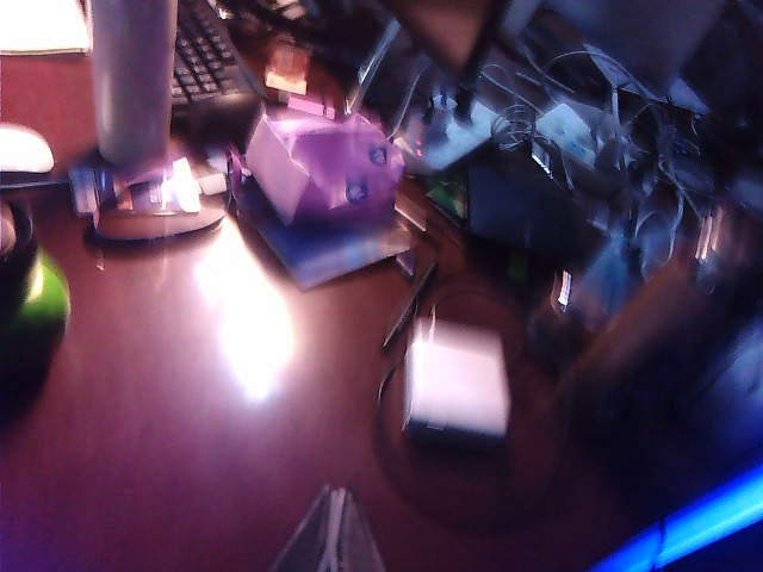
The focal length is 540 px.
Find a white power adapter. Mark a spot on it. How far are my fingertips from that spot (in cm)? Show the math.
Where the fingertips would meet: pixel (337, 495), depth ≈ 9.6 cm
White power adapter: pixel (457, 381), depth ≈ 43.5 cm
Ahead = object depth − fingertip depth = 43.5 − 9.6 = 33.9 cm
Right of the fingertips ≈ 6.4 cm
Down from the fingertips ≈ 4.1 cm
Distance = √(ahead² + right² + down²) = √(33.9² + 6.4² + 4.1²) = 34.7 cm
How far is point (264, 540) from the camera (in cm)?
33.7
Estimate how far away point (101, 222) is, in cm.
47.8
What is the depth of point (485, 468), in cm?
42.0
